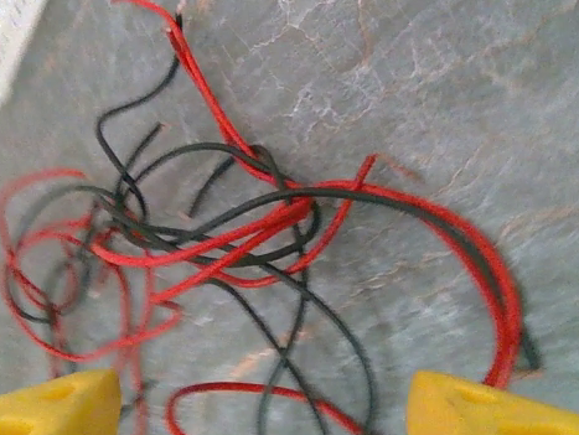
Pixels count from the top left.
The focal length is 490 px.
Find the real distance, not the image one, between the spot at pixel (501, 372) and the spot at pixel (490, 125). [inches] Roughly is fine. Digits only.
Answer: 3
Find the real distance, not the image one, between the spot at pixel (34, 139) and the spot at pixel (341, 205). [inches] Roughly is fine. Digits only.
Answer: 11
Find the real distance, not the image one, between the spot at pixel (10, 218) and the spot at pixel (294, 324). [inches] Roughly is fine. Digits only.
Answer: 12
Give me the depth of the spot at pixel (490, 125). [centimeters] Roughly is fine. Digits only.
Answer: 15
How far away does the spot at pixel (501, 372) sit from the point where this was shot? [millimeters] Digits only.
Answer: 143
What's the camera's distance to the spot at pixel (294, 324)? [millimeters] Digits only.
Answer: 187
